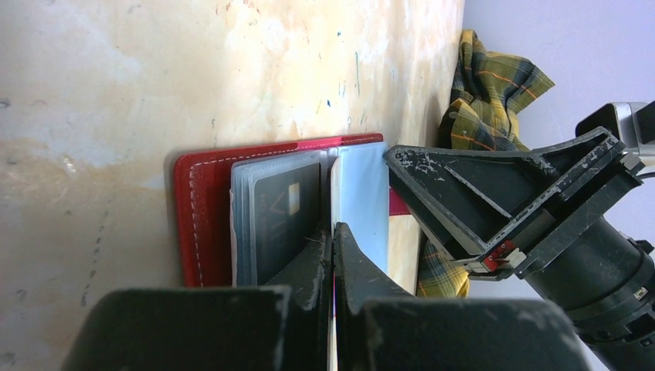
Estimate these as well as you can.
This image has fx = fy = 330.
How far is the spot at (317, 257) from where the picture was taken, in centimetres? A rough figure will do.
10 centimetres

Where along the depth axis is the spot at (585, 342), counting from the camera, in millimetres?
192 millimetres

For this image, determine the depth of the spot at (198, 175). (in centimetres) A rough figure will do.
9 centimetres

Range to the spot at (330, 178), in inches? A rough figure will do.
6 inches

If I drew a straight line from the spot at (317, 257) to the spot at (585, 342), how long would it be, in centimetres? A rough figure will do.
19 centimetres

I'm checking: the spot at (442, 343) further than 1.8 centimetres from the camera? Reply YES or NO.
YES

